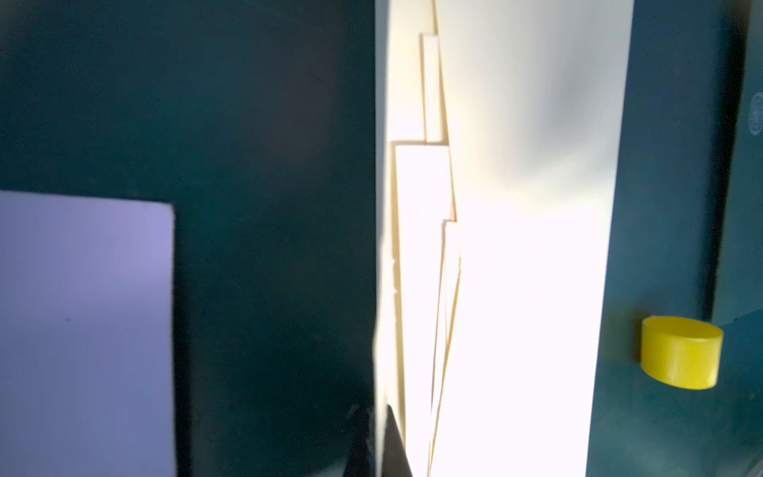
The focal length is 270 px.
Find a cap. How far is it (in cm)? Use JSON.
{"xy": [682, 353], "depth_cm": 12.2}
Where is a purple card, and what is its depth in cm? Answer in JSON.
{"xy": [82, 330], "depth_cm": 7.0}
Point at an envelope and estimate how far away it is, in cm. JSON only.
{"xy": [516, 289], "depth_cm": 10.9}
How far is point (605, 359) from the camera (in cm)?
13.4
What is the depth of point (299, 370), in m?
0.088
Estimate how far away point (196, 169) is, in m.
0.073
